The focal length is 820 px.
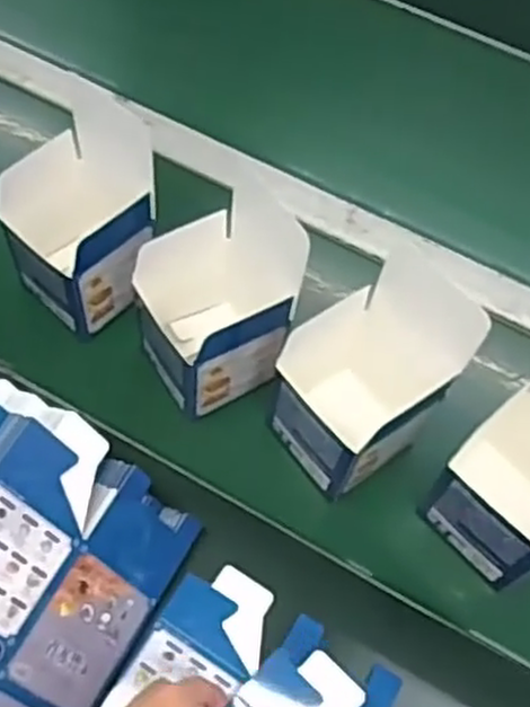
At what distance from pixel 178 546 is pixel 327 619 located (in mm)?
114

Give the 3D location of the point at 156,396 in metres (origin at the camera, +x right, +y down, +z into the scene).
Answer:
(-0.086, 0.034, 0.645)

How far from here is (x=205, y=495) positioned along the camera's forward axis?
1.902ft

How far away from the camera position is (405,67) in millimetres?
811

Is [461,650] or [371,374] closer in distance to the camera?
[461,650]

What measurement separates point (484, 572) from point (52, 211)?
41.2 cm

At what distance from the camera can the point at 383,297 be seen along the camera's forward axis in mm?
547

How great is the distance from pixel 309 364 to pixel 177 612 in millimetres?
212

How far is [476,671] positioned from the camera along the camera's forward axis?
577mm

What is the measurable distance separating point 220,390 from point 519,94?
424 millimetres

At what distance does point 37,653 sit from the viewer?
18.95 inches

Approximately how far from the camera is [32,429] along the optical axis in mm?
468

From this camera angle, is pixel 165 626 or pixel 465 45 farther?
pixel 465 45

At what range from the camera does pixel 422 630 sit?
57.3 centimetres

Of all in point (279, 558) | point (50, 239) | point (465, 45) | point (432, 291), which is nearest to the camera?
point (432, 291)

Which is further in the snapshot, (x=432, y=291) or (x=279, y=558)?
(x=279, y=558)

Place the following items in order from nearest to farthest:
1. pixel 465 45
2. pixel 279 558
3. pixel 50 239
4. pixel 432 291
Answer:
pixel 432 291 → pixel 279 558 → pixel 50 239 → pixel 465 45

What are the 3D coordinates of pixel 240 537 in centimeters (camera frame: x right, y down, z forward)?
(-1.7, 12.8, 57.2)

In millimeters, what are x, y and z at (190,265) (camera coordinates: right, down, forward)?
(-55, -64, 592)

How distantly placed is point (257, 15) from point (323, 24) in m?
0.068

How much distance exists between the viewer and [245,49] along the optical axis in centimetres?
82.8

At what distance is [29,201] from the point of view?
59.8 cm

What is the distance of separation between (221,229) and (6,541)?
258 millimetres
